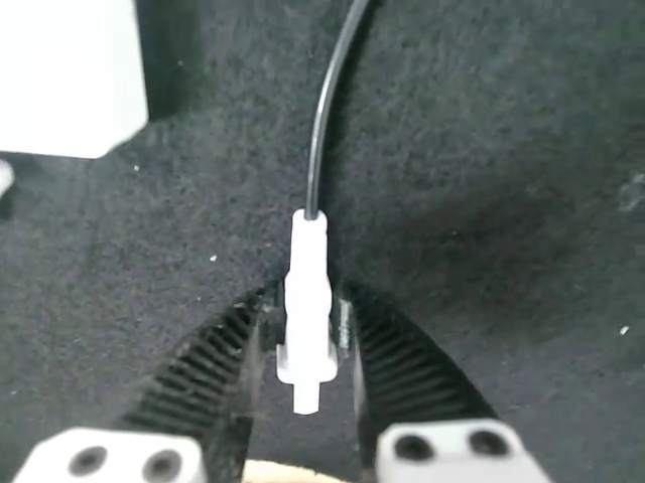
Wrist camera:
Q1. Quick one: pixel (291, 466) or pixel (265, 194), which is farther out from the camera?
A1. pixel (291, 466)

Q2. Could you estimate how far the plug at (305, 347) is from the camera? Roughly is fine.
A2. 0.11 metres

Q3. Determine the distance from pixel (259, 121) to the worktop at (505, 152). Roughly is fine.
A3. 0.05 metres

